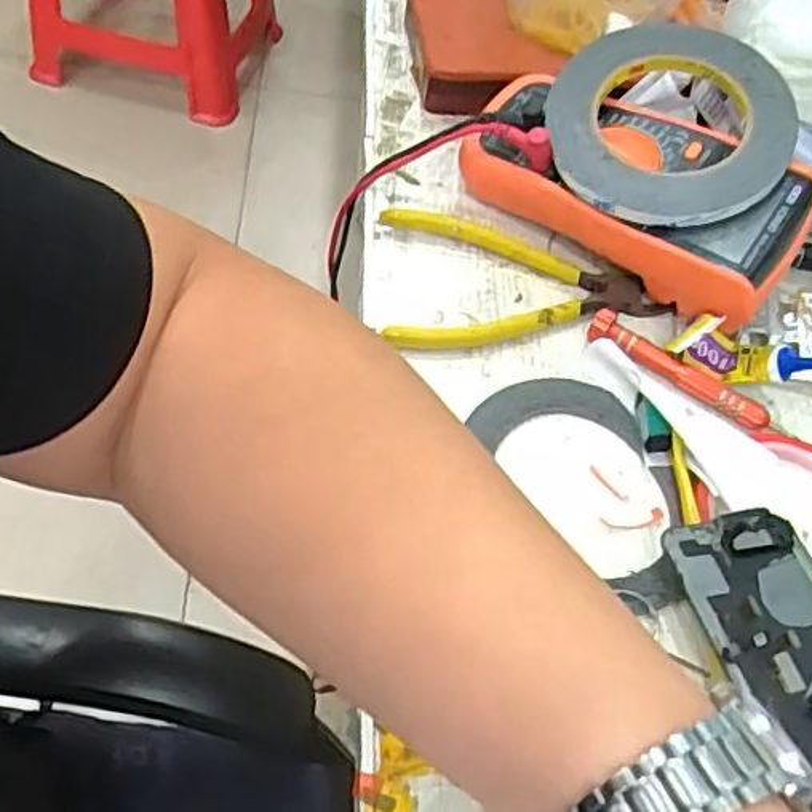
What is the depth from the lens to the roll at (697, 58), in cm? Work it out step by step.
Opposite edges: (544, 124), (800, 124)
Real size across the view: about 13.1 cm
Size in pixels = 800 - 544 = 256 px
Focal length: about 900 px
Depth = focal length * real size / size in pixels = 900 * 13.1 / 256 = 46.1 cm
